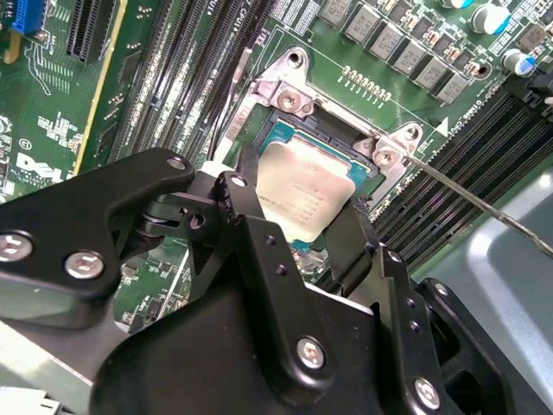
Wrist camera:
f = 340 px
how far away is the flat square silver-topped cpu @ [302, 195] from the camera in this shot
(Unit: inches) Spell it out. six inches
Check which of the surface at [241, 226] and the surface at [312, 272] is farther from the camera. the surface at [312, 272]
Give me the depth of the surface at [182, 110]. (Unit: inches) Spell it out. five inches
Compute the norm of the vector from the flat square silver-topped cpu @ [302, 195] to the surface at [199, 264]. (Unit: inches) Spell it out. two inches
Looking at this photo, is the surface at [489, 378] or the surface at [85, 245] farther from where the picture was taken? the surface at [489, 378]
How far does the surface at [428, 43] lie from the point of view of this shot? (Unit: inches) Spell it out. five inches
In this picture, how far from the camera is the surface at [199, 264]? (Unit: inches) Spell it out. four inches
